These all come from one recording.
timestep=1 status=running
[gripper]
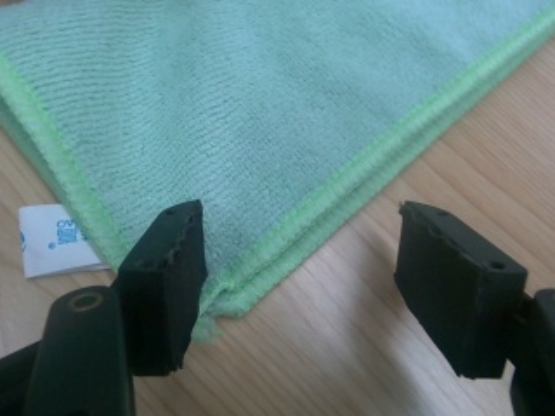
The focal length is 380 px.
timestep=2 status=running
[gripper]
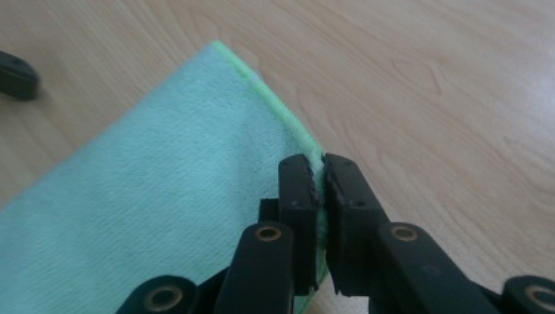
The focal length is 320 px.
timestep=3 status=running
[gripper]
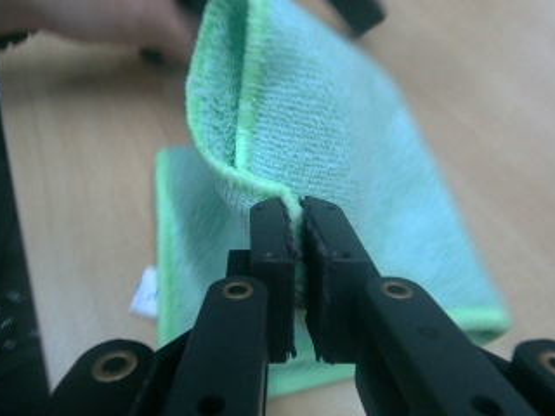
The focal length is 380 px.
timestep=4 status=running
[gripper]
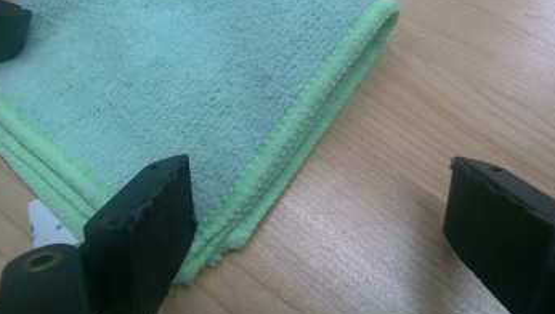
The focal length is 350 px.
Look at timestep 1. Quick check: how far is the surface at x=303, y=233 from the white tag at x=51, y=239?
0.074 metres
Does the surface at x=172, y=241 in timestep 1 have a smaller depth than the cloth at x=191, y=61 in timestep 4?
Yep
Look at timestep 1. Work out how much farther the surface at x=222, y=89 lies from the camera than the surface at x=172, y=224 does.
0.038 metres
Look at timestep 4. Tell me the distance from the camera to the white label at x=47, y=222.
0.104 metres
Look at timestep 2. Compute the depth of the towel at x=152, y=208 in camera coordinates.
0.126 metres
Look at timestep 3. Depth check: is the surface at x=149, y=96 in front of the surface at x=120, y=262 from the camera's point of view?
Nope
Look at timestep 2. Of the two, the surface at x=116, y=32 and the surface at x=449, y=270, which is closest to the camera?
The surface at x=449, y=270
